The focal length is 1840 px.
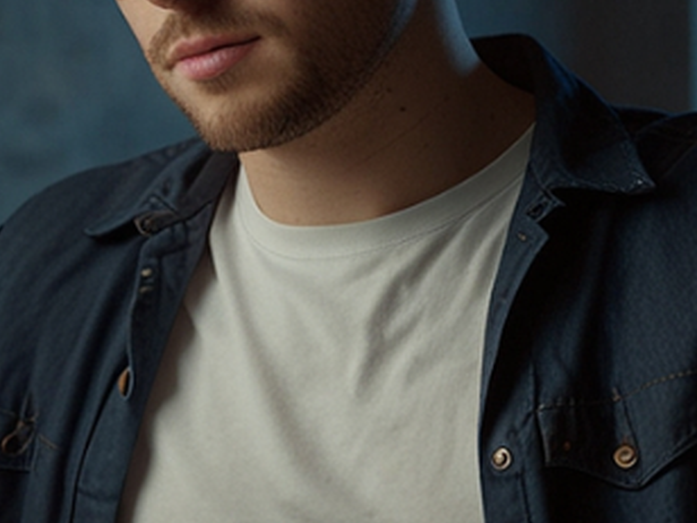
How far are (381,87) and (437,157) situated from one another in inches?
2.8

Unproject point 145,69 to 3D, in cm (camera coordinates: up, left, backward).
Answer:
(35, 37, -337)

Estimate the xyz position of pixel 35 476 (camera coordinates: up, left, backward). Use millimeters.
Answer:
(-170, 245, -1443)

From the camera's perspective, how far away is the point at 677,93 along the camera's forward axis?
398 cm

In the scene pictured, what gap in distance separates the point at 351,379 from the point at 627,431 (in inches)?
7.8

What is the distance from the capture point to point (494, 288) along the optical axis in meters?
1.34

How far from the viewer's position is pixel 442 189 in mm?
1421

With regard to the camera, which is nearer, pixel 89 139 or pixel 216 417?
pixel 216 417

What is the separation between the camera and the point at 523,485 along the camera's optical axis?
1.28m

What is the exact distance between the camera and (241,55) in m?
1.33

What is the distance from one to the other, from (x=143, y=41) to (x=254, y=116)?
10 cm

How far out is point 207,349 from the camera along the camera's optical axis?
4.70 feet

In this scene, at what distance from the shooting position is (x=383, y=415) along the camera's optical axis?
1345mm

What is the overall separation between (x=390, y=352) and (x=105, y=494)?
241 mm

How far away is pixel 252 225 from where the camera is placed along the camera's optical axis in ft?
4.83

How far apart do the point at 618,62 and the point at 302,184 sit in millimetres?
2776

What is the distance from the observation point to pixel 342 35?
1.35m

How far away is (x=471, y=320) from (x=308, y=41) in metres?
0.23

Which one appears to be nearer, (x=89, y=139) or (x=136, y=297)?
(x=136, y=297)

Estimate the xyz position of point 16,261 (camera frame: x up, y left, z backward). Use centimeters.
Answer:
(0, 28, -156)

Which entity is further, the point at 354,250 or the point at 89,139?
the point at 89,139
